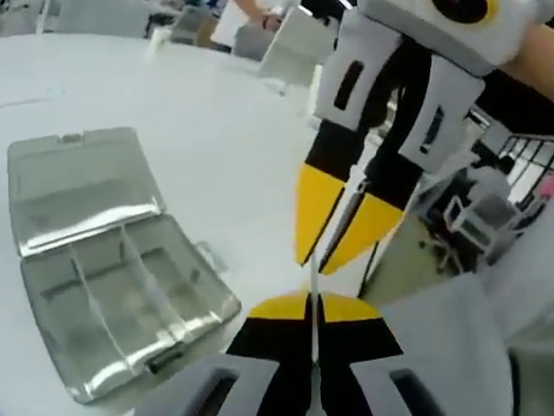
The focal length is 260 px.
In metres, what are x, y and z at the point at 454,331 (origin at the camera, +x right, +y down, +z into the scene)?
(0.150, 0.115, 0.165)

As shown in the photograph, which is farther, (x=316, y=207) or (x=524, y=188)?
(x=524, y=188)

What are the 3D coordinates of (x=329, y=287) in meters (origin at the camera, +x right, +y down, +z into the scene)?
(0.067, 0.107, 0.322)

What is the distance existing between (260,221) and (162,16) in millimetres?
2990

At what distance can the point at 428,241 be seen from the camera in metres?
2.391

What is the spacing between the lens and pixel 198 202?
0.337 m

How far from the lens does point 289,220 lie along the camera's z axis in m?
0.393

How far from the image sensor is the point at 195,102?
1.844 feet

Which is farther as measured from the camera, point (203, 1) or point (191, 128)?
point (203, 1)

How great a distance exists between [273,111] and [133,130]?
0.575m

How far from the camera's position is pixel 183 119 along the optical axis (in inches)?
18.80

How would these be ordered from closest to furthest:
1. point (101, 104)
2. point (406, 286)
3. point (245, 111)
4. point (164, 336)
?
point (164, 336) → point (101, 104) → point (245, 111) → point (406, 286)

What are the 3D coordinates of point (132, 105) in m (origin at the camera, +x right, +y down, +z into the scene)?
(-0.301, -0.197, 0.430)

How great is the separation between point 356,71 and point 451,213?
266.5cm

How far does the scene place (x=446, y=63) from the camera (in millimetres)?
89

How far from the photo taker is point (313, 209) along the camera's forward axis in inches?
4.48

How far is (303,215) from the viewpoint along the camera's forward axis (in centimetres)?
11.6

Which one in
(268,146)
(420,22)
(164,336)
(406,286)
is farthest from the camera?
(406,286)

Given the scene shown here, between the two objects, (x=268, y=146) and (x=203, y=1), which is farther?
(x=203, y=1)

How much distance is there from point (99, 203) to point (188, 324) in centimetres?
14.1

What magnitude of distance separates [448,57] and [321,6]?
16.307ft

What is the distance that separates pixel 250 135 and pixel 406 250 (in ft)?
6.602

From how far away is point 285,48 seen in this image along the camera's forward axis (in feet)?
3.385
